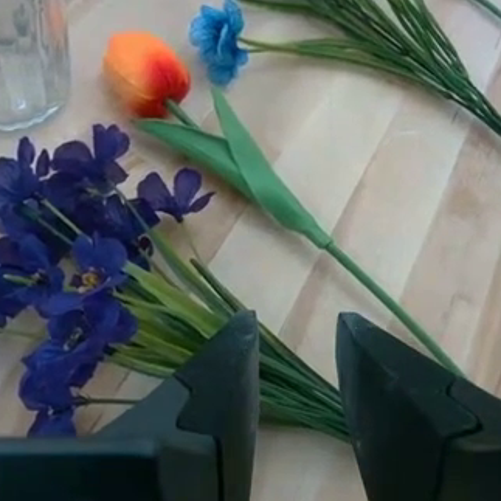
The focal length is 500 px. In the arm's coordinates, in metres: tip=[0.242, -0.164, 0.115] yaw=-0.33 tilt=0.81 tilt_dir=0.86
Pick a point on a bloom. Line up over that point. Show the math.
Bloom: pixel (216, 25)
Going straight down, the gripper lands at: (182, 390)
Error right in the picture ≈ 0.005 m
Error up in the picture ≈ 0.183 m
Picture right, in the arm's axes = (cos(yaw), sin(yaw)) = (cos(-0.33), sin(-0.33)) = (0.946, -0.324)
Picture up, in the arm's axes = (-sin(yaw), cos(yaw)) = (0.324, 0.946)
Move = error right × picture right + error up × picture up = 0.005 × (0.946, -0.324) + 0.183 × (0.324, 0.946) = (0.064, 0.171) m
Goal = tip + move = (0.242, -0.164) + (0.064, 0.171) = (0.306, 0.007) m
Distance to move = √(0.064² + 0.171²) = 0.183 m
Lined up already (within 0.02 m)? 0.183 ≥ 0.02, so no
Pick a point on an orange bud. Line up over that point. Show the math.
Orange bud: pixel (148, 76)
Going straight down, the gripper lands at: (182, 390)
Error right in the picture ≈ -0.028 m
Error up in the picture ≈ 0.138 m
Picture right, in the arm's axes = (cos(yaw), sin(yaw)) = (cos(-0.33), sin(-0.33)) = (0.946, -0.324)
Picture up, in the arm's axes = (-sin(yaw), cos(yaw)) = (0.324, 0.946)
Move = error right × picture right + error up × picture up = -0.028 × (0.946, -0.324) + 0.138 × (0.324, 0.946) = (0.018, 0.140) m
Goal = tip + move = (0.242, -0.164) + (0.018, 0.140) = (0.260, -0.024) m
Distance to move = √(0.018² + 0.140²) = 0.141 m
Lined up already (within 0.02 m)? 0.141 ≥ 0.02, so no
